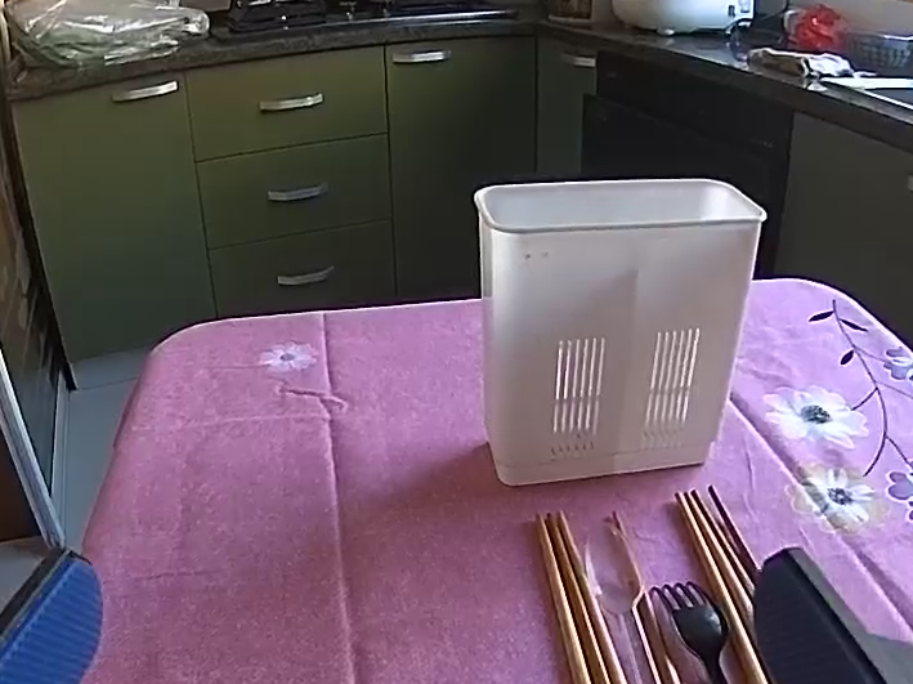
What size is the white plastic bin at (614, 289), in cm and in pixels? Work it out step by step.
Physical size: about 16.2 cm
Edges: (619, 181), (631, 471)
Size in the image = sqrt((631 - 619)^2 + (471 - 181)^2) = 290 px
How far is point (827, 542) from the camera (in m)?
0.378
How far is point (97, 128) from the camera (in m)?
1.602
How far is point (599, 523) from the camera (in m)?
0.409
